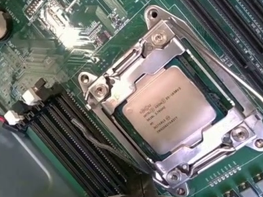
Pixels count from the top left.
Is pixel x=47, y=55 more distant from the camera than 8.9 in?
nope
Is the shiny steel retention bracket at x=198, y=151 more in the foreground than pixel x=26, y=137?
yep
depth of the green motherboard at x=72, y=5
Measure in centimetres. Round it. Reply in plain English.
In this image, the depth of the green motherboard at x=72, y=5 is roughly 16 cm.
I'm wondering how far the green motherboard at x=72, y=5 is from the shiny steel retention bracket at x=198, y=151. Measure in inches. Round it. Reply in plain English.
The distance of the shiny steel retention bracket at x=198, y=151 from the green motherboard at x=72, y=5 is about 5 in.
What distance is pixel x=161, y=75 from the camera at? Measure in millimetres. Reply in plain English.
Pixel x=161, y=75 lies at roughly 150 mm from the camera.
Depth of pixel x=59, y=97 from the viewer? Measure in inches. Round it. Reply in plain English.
Along the camera's viewing axis, pixel x=59, y=97 is 7 in out.
